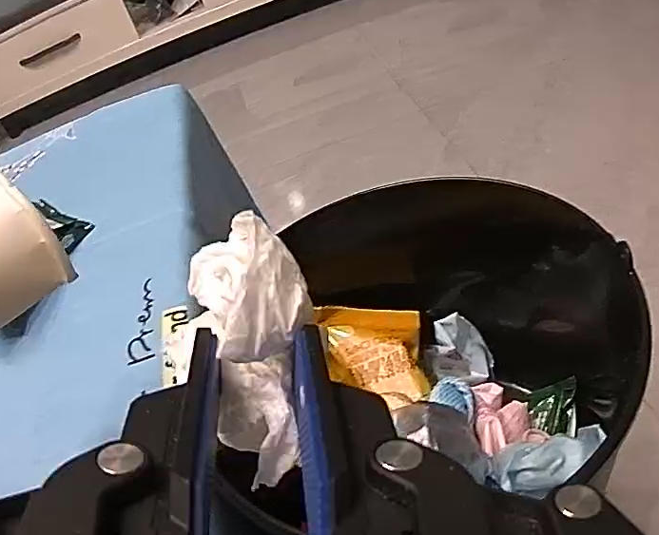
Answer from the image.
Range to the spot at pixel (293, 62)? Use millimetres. 1596 mm.
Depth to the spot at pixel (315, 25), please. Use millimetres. 1757 mm.
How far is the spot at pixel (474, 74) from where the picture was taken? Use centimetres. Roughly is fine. 127 cm.
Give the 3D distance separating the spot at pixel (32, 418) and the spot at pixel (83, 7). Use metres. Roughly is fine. 1.73 m.
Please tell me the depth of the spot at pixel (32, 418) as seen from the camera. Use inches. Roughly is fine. 12 in.
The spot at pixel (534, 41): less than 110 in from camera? Yes.
